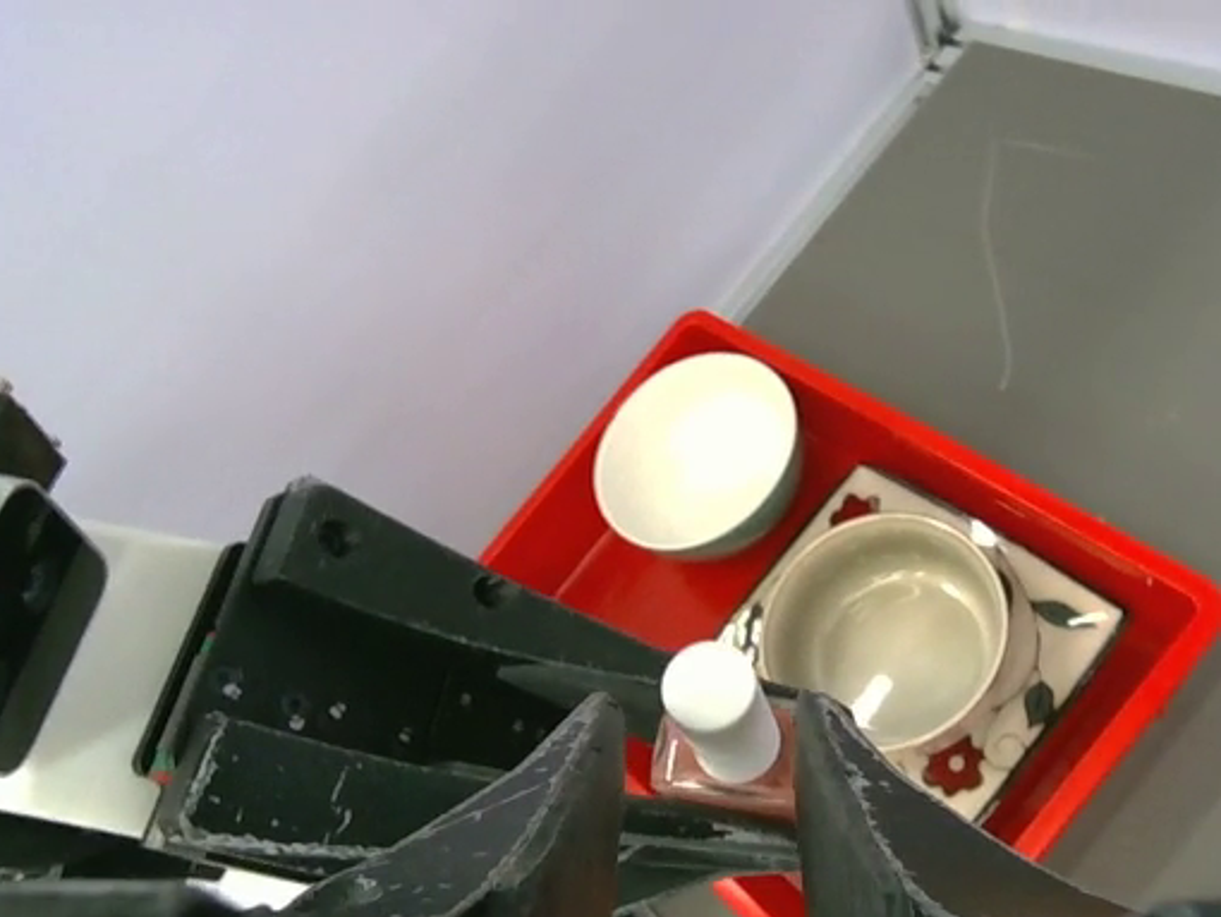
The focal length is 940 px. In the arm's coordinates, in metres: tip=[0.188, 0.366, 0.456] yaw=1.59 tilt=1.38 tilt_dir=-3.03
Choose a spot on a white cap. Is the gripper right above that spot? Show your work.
White cap: pixel (714, 695)
Spot straight below the gripper: (720, 718)
Offset right in the image ~ 0.000 m
Offset up in the image ~ 0.004 m
Image right, in the arm's axes = (cos(yaw), sin(yaw)) = (cos(1.59), sin(1.59)) = (-0.019, 1.000)
Image up, in the arm's axes = (-sin(yaw), cos(yaw)) = (-1.000, -0.019)
Move = offset right * image right + offset up * image up = 0.000 * (-0.019, 1.000) + 0.004 * (-1.000, -0.019) = (-0.004, 0.000) m
Goal = tip + move = (0.188, 0.366) + (-0.004, 0.000) = (0.184, 0.366) m
Distance to move = sqrt((-0.004)**2 + 0.000**2) = 0.004 m
Lined up (within 0.02 m)? 0.004 < 0.02, so yes
